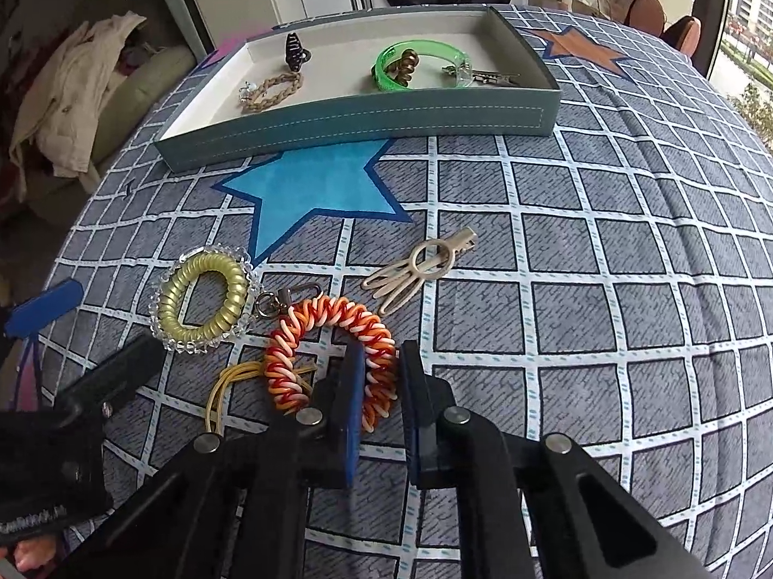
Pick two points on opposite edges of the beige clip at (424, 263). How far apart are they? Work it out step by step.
Real size ~ 5.3 cm
Edge pixels: (374, 298), (474, 231)
Apparent size = sqrt((474 - 374)**2 + (298 - 231)**2) = 120 px
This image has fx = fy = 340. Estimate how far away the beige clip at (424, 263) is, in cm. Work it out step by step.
Distance = focal length * real size / apparent size = 340 * 5.3 / 120 = 15.0 cm
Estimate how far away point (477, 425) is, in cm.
7.3
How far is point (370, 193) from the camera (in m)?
0.18
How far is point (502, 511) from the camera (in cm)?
4.6
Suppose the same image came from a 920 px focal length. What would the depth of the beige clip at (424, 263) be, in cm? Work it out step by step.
Distance = focal length * real size / apparent size = 920 * 5.3 / 120 = 40.6 cm
